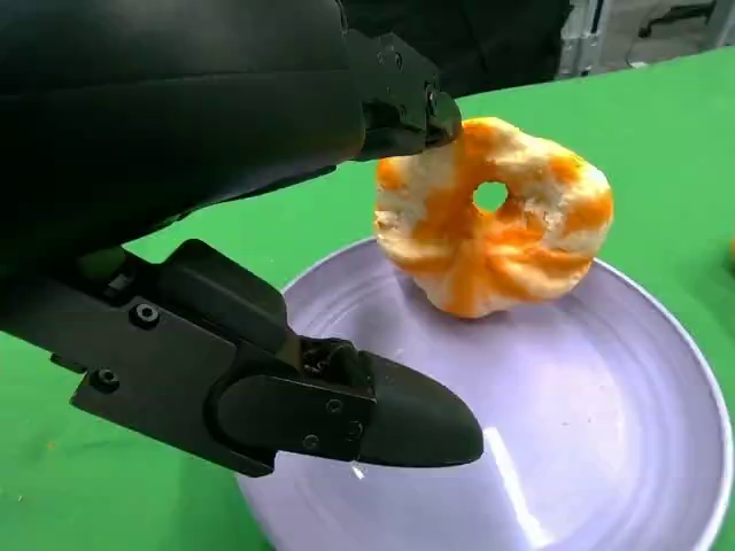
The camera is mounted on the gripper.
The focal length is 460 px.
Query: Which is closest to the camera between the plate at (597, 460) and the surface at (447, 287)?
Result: The plate at (597, 460).
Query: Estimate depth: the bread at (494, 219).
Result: 19.7 cm.
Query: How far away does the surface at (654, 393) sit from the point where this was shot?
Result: 18.7 cm.
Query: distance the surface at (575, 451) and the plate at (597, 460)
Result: 0.8 cm.
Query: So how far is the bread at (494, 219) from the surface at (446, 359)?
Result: 7.2 cm.
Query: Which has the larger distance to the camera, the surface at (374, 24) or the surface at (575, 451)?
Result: The surface at (374, 24).
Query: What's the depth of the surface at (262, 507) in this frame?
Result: 16.0 cm.
